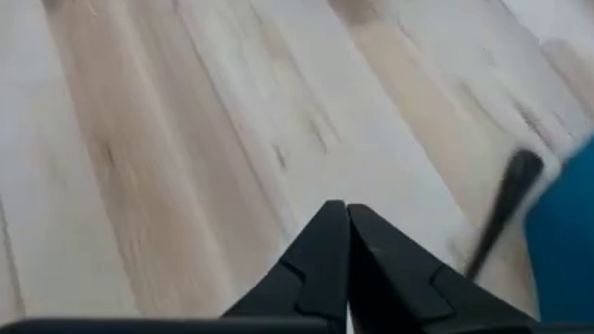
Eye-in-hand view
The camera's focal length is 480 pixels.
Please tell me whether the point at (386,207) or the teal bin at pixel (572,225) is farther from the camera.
point at (386,207)
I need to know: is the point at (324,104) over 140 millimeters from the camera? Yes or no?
yes
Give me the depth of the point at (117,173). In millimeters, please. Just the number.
252
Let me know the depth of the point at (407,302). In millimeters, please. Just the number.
64
